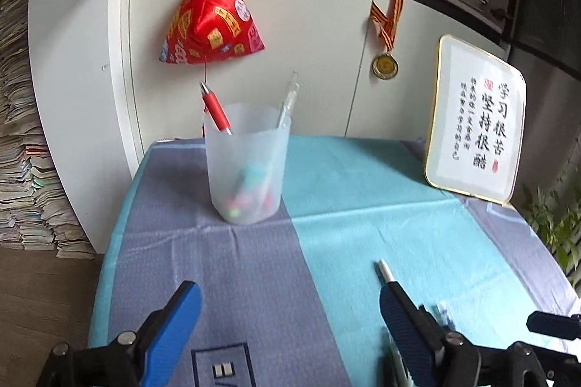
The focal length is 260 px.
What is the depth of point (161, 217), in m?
0.237
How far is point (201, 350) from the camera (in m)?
0.152
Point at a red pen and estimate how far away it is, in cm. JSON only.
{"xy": [217, 110], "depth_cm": 20.9}
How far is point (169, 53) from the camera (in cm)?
38.1
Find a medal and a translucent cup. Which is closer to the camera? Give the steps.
Medal: pixel (385, 65), depth ≈ 51.7 cm
Translucent cup: pixel (246, 167), depth ≈ 20.9 cm
Compare the depths: 20.9 < 51.7
Closer: translucent cup
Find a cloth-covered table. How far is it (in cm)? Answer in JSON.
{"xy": [335, 193], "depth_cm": 29.9}
